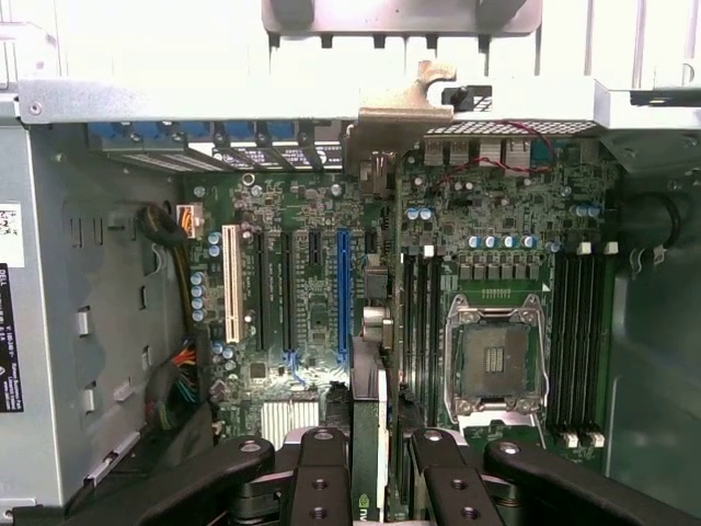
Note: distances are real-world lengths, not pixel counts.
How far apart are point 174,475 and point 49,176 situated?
0.154 metres

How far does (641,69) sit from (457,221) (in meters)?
0.186

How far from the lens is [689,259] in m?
0.257

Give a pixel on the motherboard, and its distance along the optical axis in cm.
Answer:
(317,295), 32.4 cm

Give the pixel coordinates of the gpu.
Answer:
[370, 437]

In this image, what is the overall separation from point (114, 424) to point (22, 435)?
0.050m

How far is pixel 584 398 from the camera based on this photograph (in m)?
0.334

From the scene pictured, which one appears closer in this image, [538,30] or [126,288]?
[126,288]

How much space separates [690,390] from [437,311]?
16.0 centimetres

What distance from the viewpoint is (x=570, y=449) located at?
0.339 metres

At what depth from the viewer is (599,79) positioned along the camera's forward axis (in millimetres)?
327

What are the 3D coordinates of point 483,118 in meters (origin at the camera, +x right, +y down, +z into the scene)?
(0.052, -0.058, 0.167)

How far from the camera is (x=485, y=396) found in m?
0.332

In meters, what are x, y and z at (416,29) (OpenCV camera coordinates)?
(0.050, -0.178, 0.318)

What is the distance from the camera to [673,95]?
18.1 cm

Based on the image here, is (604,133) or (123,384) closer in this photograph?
(123,384)

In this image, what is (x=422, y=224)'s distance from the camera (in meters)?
0.319

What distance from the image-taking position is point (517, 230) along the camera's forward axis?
0.321m

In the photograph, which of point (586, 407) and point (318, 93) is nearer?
point (318, 93)
